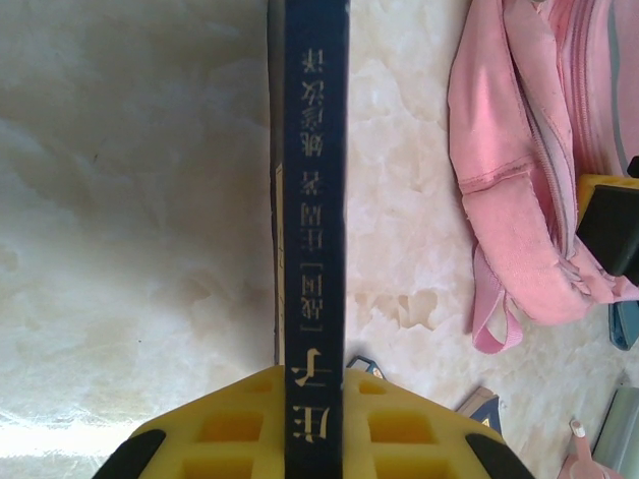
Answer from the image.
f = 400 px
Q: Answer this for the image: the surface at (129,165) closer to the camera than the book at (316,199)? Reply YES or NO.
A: NO
